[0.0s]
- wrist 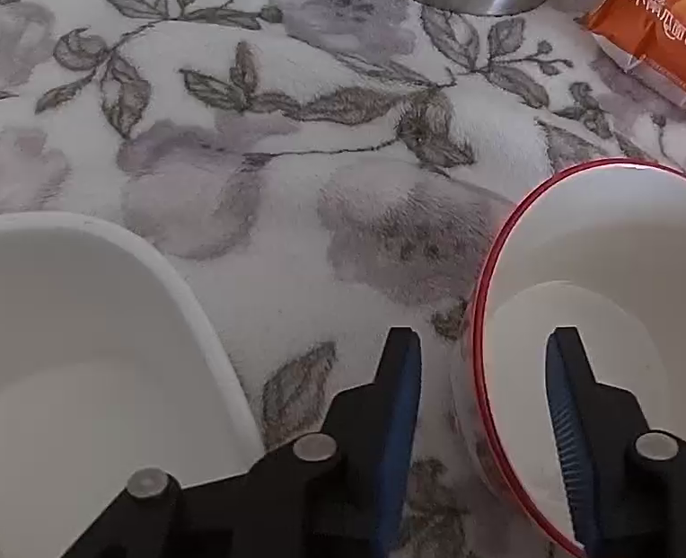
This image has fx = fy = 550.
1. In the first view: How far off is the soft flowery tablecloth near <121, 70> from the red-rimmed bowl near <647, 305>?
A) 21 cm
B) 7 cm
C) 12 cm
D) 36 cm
A) 21 cm
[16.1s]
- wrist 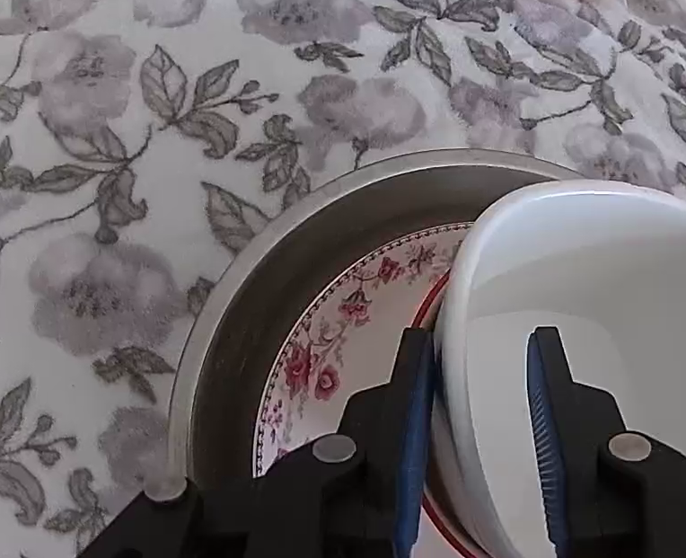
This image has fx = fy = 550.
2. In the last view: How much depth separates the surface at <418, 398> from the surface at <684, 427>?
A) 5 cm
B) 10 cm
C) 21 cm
A) 5 cm
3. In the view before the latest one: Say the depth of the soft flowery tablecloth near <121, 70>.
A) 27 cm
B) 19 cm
B) 19 cm
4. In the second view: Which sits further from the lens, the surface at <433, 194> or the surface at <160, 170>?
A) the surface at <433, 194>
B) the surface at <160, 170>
B) the surface at <160, 170>
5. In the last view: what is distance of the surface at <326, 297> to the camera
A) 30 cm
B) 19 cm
B) 19 cm
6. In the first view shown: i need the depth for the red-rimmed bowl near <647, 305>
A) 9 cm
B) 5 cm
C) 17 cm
C) 17 cm
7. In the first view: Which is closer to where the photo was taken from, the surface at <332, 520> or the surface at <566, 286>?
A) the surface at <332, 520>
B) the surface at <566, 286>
A) the surface at <332, 520>
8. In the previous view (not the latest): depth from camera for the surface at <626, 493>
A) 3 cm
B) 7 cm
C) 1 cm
B) 7 cm
